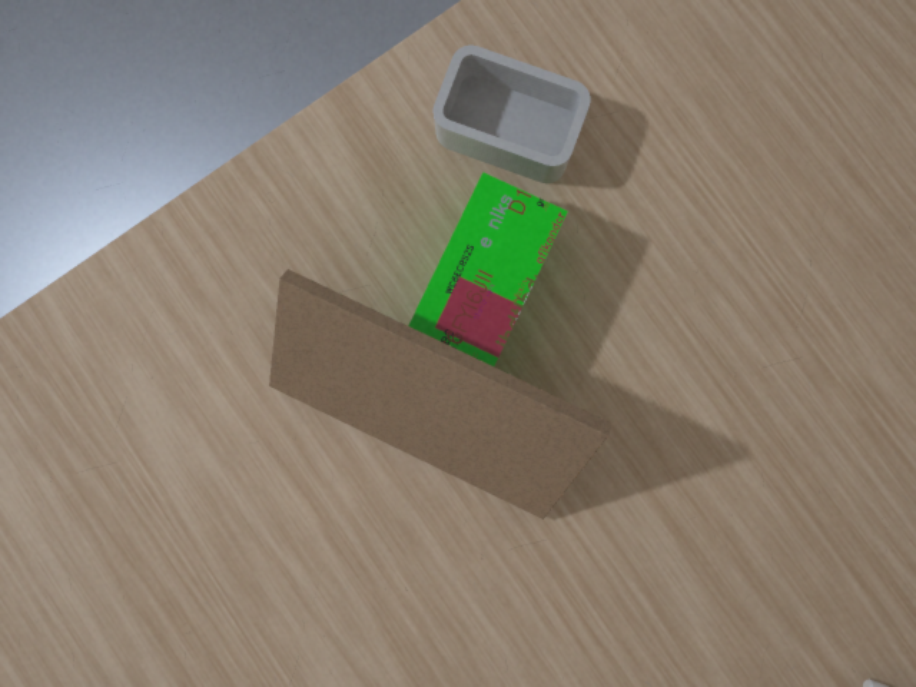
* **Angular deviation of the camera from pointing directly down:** 5 deg
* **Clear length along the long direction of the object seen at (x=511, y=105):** 64 mm
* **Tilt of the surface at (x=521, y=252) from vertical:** 90 deg
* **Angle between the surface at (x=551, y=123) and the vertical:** 90 deg
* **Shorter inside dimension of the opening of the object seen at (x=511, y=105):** 36 mm
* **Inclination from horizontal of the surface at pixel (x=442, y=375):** 52 deg
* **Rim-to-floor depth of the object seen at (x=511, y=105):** 25 mm
